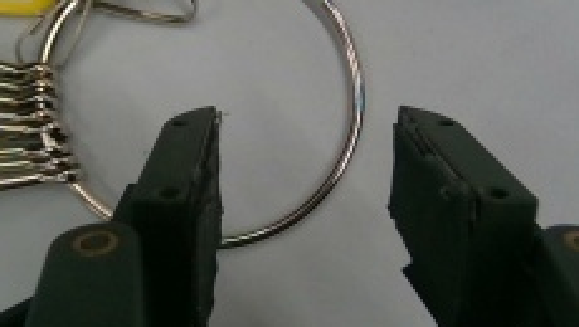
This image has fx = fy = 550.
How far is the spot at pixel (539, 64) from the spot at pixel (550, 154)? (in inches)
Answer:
1.0in
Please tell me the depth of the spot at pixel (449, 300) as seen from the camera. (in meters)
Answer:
0.081m
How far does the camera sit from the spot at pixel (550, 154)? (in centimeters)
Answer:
15.6cm
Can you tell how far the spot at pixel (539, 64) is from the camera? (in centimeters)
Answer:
15.6cm
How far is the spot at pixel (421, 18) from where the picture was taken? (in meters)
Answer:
0.154m
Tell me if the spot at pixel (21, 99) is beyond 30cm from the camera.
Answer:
no
